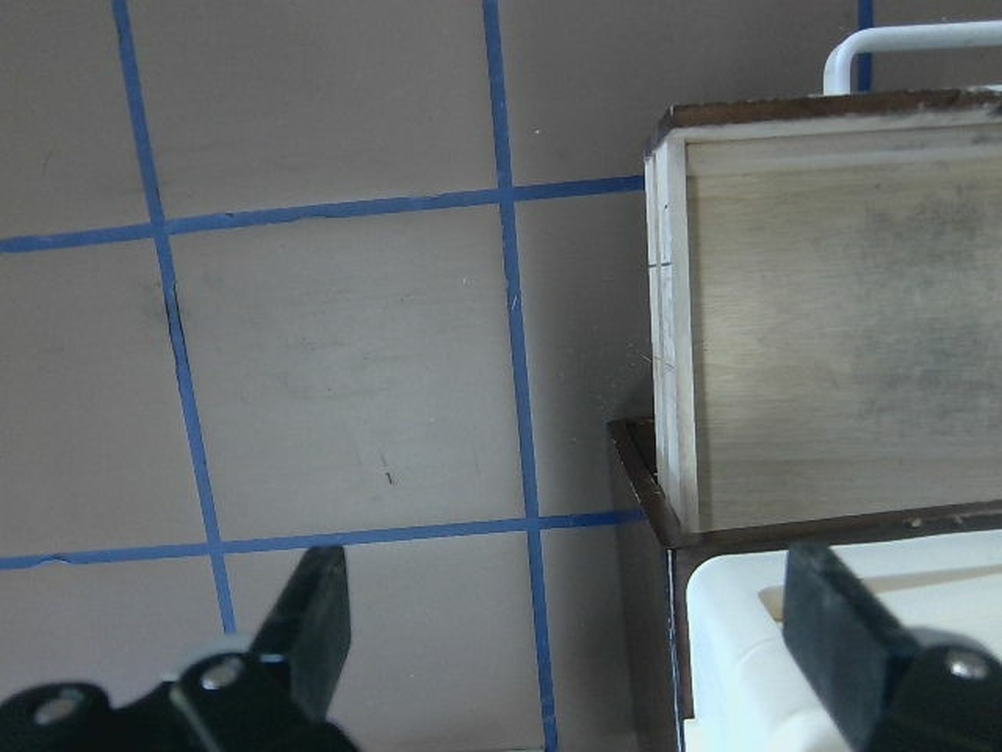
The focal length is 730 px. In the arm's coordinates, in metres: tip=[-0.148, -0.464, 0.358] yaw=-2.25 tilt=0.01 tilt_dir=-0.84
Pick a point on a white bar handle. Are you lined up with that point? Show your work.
White bar handle: pixel (854, 46)
Where the gripper would land: (540, 332)
Offset right in the picture: about 0.145 m
Offset up in the picture: about 0.150 m
Picture right, in the arm's axes = (cos(yaw), sin(yaw)) = (cos(-2.25), sin(-2.25)) = (-0.628, -0.778)
Picture up, in the arm's axes = (-sin(yaw), cos(yaw)) = (0.778, -0.628)
Move = offset right * picture right + offset up * picture up = 0.145 * (-0.628, -0.778) + 0.150 * (0.778, -0.628) = (0.026, -0.207) m
New position = tip + move = (-0.148, -0.464) + (0.026, -0.207) = (-0.122, -0.671) m
Length of the move = sqrt(0.026^2 + (-0.207)^2) = 0.209 m
Lined up (within 0.02 m)? 0.209 >= 0.02, so no
